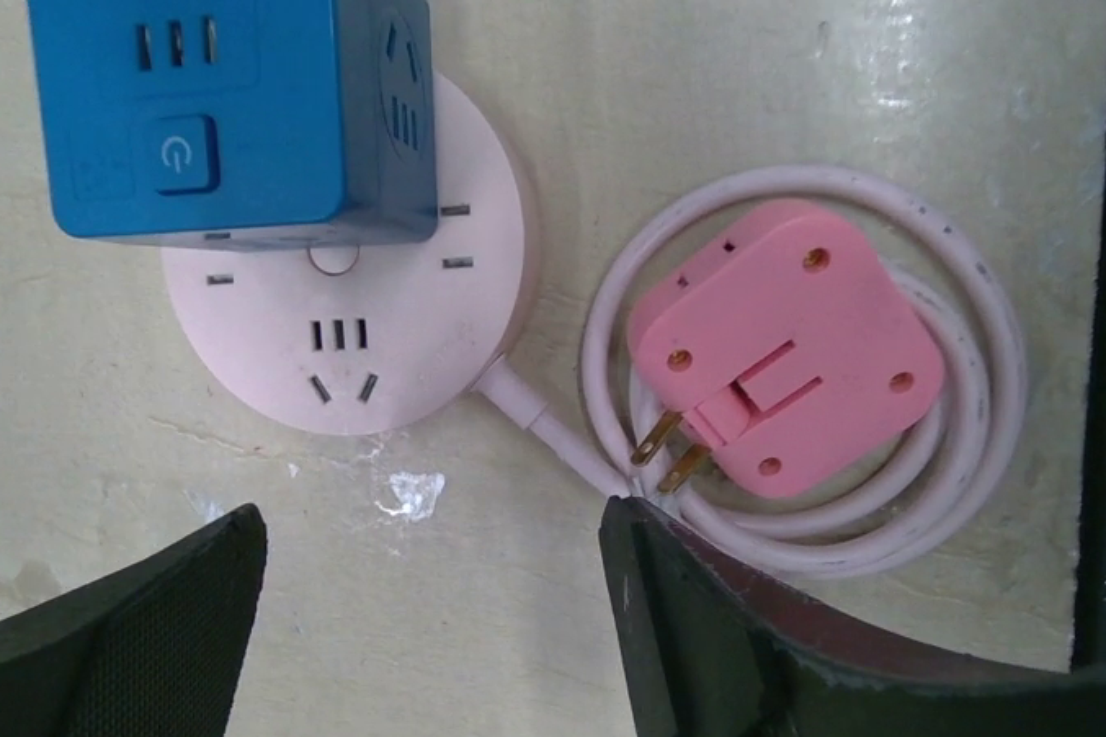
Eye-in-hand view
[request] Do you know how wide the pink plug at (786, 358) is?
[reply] 6.7 cm
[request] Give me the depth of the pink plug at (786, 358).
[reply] 16.2 cm
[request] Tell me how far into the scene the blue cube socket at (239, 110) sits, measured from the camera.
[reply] 11.8 cm
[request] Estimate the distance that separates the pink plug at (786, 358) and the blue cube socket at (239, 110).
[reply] 12.7 cm
